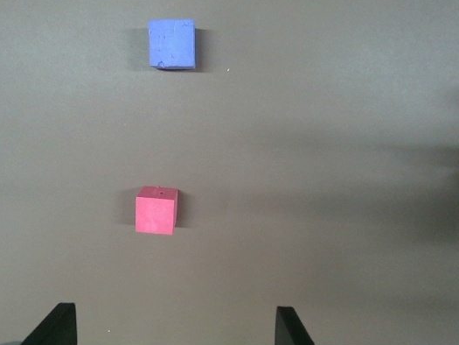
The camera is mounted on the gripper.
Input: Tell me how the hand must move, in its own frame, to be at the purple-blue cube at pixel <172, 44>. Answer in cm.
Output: 2.4 cm to the left, 24.3 cm up and 31.6 cm forward
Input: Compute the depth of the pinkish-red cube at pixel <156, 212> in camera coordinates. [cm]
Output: ~52.9 cm
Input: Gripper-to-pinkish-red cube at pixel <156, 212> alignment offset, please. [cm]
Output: 5.4 cm to the left and 0.7 cm up
